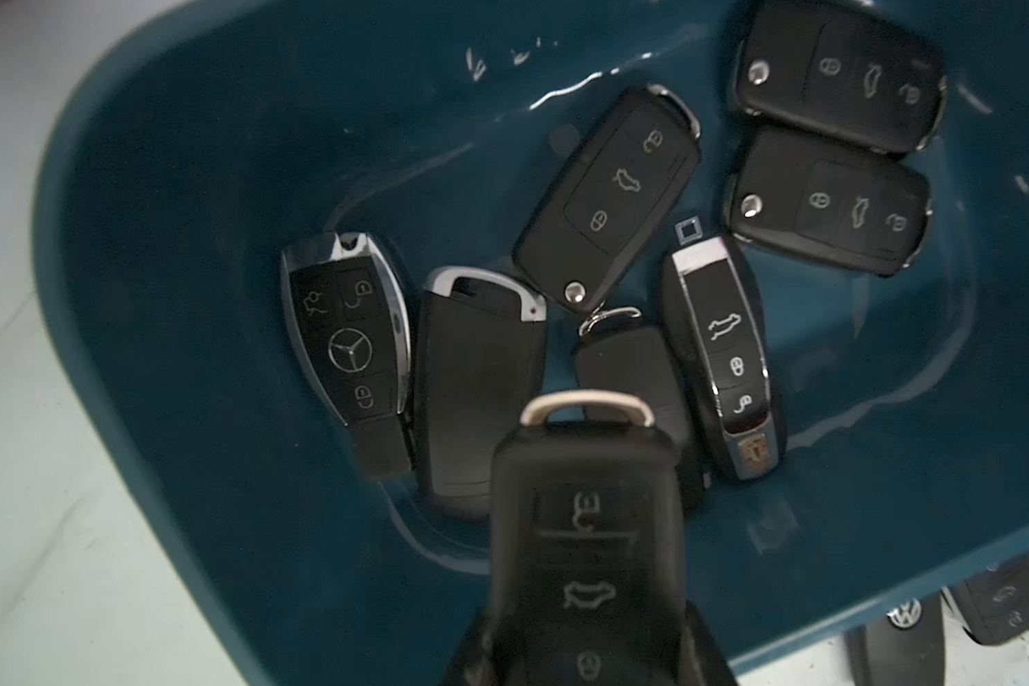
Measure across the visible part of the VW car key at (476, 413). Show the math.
Real size ≈ 7.3 cm
Edges: (470, 519), (485, 270)
Apparent size = √((485 − 470)² + (519 − 270)²) = 249 px
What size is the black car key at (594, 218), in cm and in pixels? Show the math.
Real size ≈ 6.9 cm
Edges: (539, 289), (685, 104)
Apparent size = √((685 − 539)² + (289 − 104)²) = 236 px
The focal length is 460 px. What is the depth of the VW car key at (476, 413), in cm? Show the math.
Distance = focal length × real size ÷ apparent size = 460 × 7.3 ÷ 249 = 13.5 cm
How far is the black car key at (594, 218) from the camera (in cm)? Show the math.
Distance = focal length × real size ÷ apparent size = 460 × 6.9 ÷ 236 = 13.4 cm
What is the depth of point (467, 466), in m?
0.14
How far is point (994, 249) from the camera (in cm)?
15.2
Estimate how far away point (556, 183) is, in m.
0.14
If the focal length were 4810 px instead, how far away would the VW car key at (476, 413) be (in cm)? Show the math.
Distance = focal length × real size ÷ apparent size = 4810 × 7.3 ÷ 249 = 141.0 cm
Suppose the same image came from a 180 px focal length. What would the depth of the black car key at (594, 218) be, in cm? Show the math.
Distance = focal length × real size ÷ apparent size = 180 × 6.9 ÷ 236 = 5.3 cm
